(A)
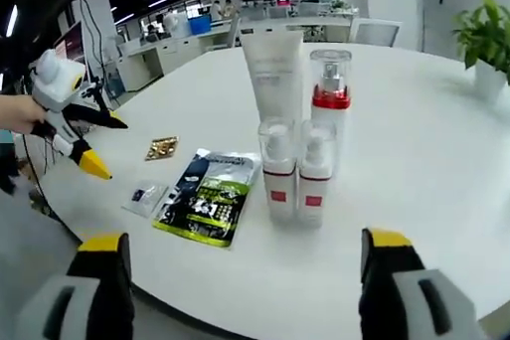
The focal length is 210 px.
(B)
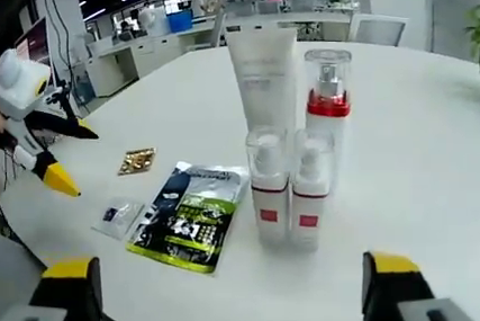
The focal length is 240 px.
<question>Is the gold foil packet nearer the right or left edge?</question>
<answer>Left.</answer>
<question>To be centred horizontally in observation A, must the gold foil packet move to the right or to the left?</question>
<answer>Right.</answer>
